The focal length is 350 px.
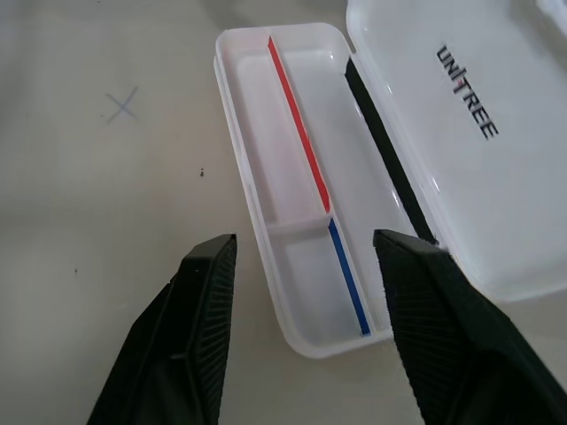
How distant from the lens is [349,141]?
23.1cm

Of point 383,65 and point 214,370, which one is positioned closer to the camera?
point 214,370

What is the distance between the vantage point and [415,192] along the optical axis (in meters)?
0.189

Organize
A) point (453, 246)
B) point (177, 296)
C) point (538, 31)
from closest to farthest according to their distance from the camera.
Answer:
point (177, 296) < point (538, 31) < point (453, 246)

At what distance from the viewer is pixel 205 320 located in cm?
6.6

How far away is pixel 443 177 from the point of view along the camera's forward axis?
0.578 feet

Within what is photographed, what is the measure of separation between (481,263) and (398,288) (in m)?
0.102

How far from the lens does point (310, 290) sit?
0.187 m

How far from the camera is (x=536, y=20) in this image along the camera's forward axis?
0.419 ft

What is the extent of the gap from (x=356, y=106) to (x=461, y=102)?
90mm

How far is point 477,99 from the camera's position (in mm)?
150

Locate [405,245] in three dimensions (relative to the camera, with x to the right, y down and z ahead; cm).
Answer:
(3.0, 0.8, 8.2)

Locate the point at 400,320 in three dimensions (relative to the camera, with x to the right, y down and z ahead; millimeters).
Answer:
(30, 27, 84)

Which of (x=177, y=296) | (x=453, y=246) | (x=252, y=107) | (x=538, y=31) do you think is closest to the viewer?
(x=177, y=296)

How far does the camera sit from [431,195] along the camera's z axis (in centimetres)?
18.2

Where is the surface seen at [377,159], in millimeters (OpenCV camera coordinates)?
(63, -33, 223)

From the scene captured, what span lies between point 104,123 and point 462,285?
22.9cm

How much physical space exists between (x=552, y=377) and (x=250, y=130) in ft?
0.676

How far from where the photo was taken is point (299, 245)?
200 mm

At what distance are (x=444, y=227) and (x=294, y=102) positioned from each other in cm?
12.5

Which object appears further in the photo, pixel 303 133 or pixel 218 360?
pixel 303 133

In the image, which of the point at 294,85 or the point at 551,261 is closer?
the point at 551,261

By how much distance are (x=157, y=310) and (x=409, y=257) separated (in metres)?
0.055
